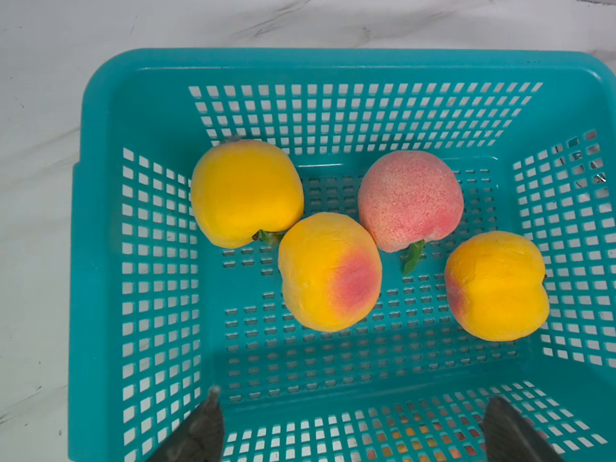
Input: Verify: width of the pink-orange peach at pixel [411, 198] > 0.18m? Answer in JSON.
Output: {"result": false}
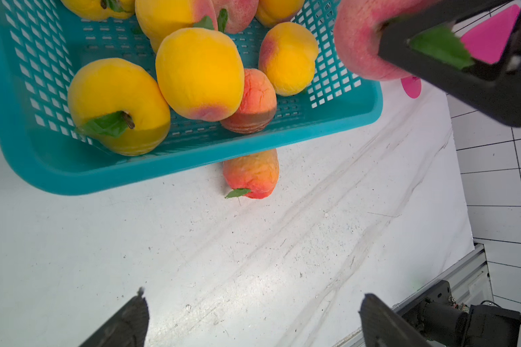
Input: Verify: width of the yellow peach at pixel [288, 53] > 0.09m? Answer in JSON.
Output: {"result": false}
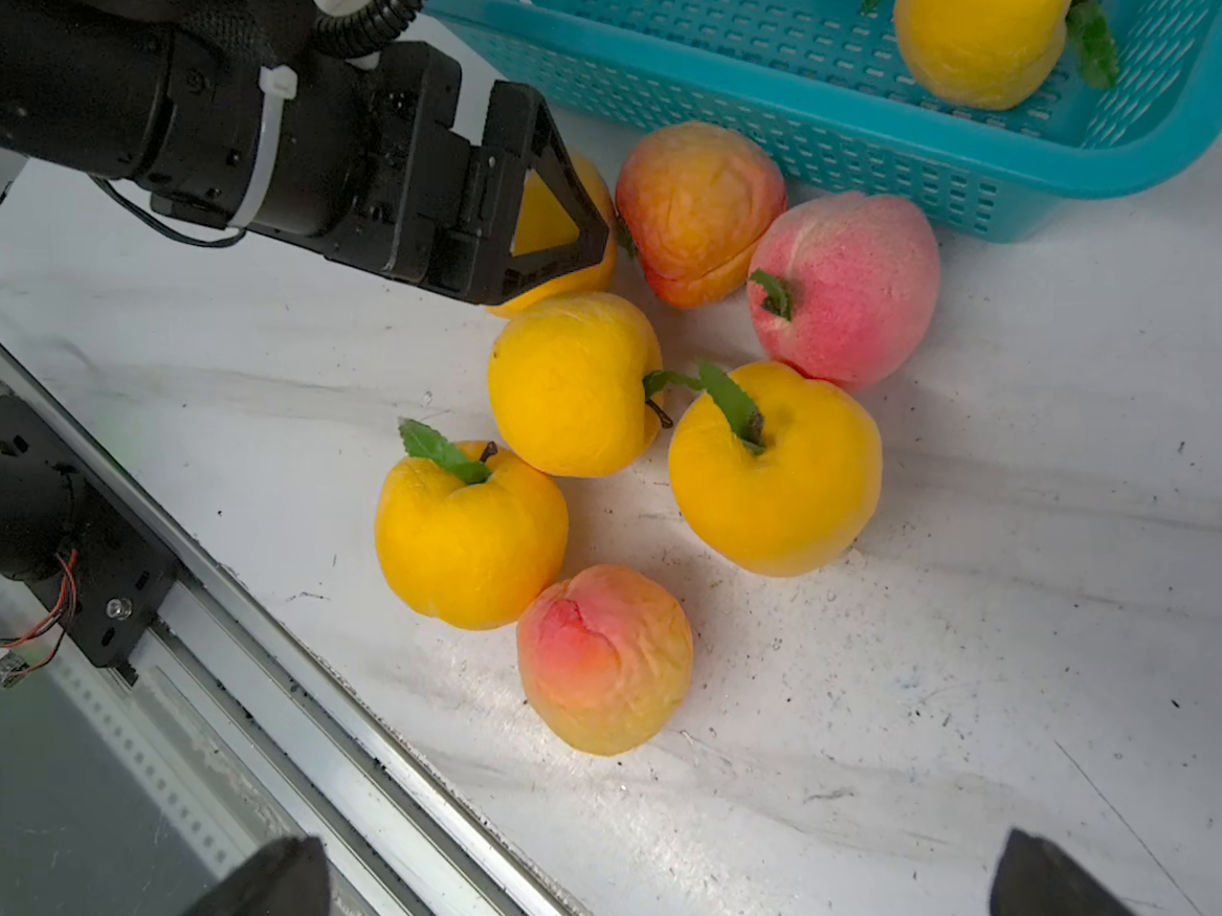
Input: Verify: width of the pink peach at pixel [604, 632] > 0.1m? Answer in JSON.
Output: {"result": false}
